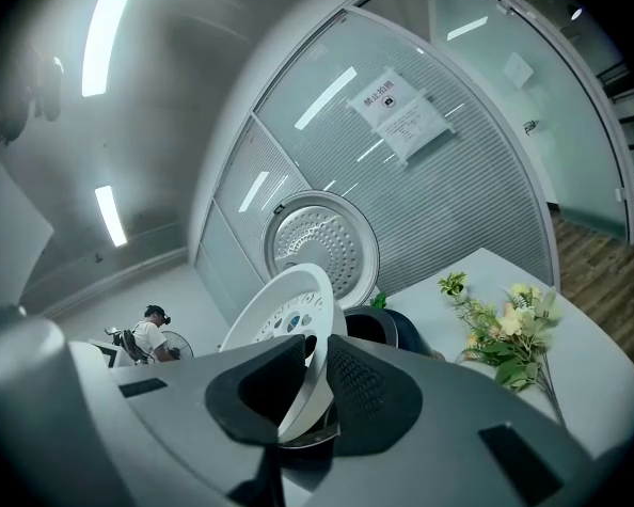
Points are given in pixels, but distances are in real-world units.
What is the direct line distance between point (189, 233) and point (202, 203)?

101.6 centimeters.

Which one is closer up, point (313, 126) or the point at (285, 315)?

The point at (285, 315).

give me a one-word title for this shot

gripping

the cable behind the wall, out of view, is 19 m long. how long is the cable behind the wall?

it's 19 m long.

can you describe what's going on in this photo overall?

a gripper with dark fingers is holding a white, round piece with holes in it, in an indoor room with frosted glass panels. there's a bunch of flowers on a white table to the right, and a person wearing a cap in the background on the left.

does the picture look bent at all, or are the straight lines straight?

it looks quite bent, with a strong fisheye curve and dark corners.

